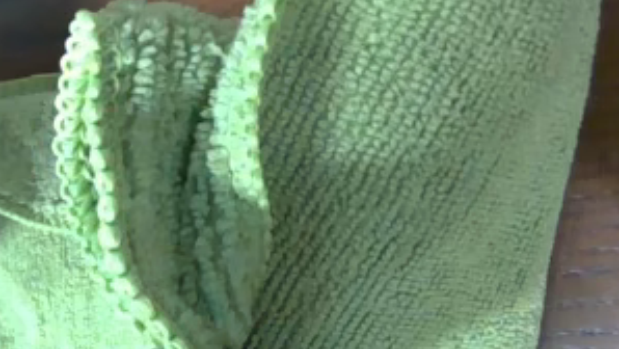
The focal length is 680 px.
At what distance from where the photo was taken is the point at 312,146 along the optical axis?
10.9 centimetres

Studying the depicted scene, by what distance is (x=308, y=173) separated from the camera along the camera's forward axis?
0.110 m

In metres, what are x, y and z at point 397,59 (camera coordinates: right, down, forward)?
(0.013, -0.018, 0.108)

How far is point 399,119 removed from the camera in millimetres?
109

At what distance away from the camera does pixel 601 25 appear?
14.1 cm

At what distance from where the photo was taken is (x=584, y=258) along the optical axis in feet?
0.477

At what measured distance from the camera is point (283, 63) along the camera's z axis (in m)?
0.108

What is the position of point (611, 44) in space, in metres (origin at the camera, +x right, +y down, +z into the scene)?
(0.057, -0.025, 0.141)

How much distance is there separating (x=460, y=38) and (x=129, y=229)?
0.058m

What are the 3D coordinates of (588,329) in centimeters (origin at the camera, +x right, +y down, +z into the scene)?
(5.4, 3.0, 14.6)

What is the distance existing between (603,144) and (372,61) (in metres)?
0.059

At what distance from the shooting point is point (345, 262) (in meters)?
0.114

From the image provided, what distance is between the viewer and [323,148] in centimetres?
11.0

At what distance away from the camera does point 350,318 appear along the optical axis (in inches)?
4.58
